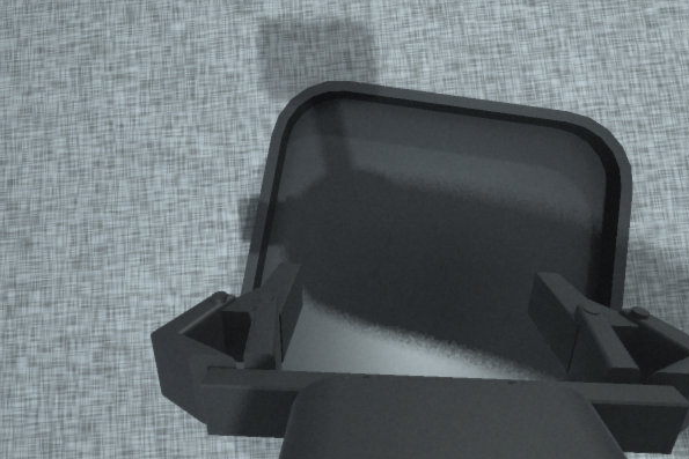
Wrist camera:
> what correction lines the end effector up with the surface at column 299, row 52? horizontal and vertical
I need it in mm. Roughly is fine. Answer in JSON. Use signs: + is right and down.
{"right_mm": -68, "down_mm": -98}
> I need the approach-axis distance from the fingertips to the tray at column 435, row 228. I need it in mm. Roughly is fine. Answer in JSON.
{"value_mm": 77}
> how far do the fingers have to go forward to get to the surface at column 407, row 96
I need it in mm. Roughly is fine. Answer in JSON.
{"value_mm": 97}
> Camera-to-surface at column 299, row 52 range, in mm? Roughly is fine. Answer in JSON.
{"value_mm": 233}
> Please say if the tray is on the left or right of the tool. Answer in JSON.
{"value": "right"}
